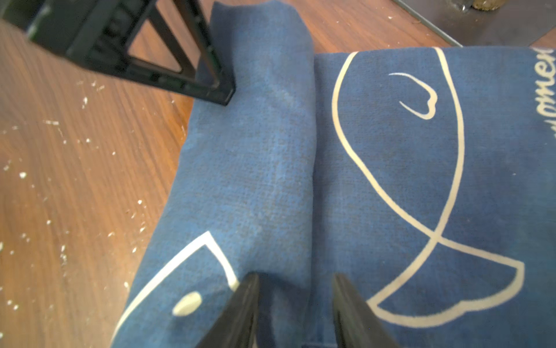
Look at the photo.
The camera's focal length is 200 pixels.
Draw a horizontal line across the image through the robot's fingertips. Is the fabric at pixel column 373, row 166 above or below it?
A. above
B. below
A.
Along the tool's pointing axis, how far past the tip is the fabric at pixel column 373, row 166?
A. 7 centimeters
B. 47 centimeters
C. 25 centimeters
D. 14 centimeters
A.
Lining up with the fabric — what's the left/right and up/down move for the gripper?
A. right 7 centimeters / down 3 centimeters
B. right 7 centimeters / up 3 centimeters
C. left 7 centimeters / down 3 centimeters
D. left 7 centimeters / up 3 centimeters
B.
